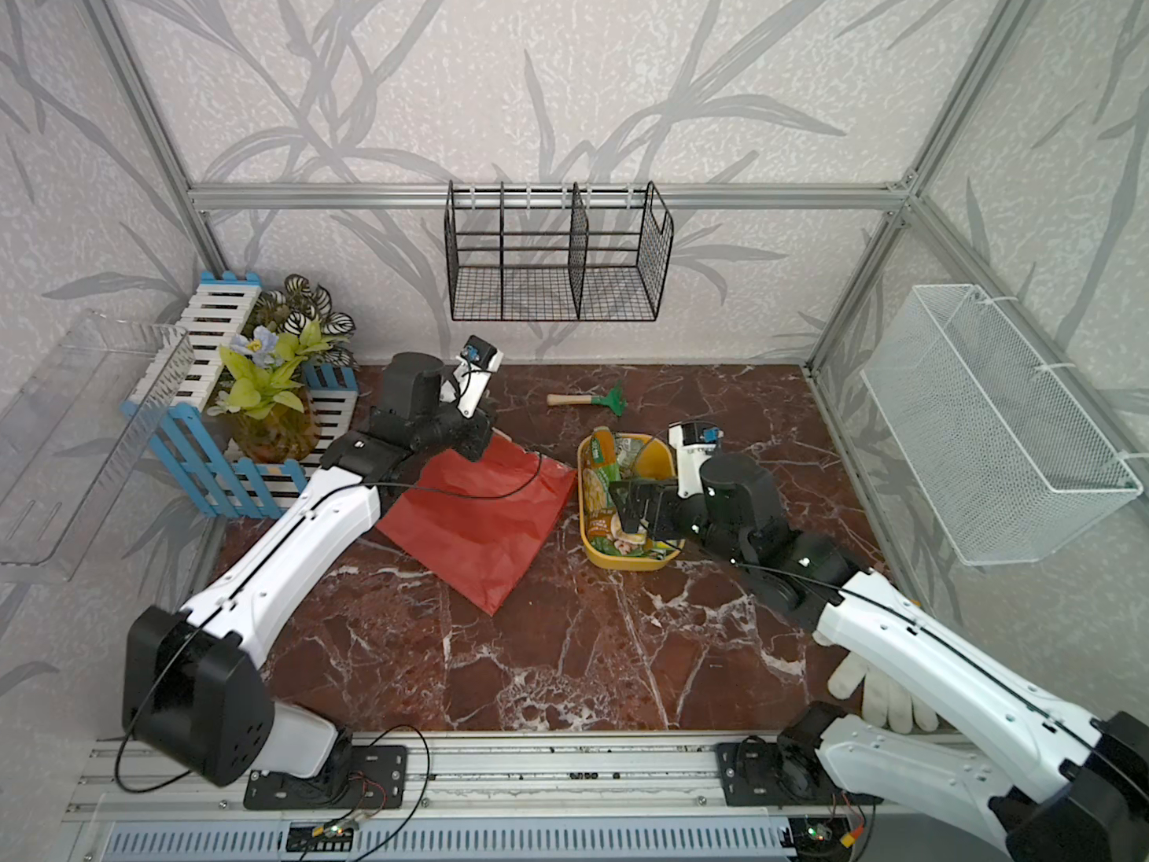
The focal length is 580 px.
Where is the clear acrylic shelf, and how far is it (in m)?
(21, 506), 0.652 m
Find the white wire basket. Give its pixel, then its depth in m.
(1022, 477), 0.630 m
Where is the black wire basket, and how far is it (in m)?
(514, 252), 1.062 m
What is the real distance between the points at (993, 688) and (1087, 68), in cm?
74.5
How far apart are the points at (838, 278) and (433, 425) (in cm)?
89.4
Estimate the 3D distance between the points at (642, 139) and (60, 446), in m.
0.931
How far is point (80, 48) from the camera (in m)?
0.754
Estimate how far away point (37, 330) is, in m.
0.689
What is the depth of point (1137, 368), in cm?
63.8
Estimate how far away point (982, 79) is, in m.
0.813
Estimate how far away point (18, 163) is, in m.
0.663
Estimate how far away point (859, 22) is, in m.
0.801
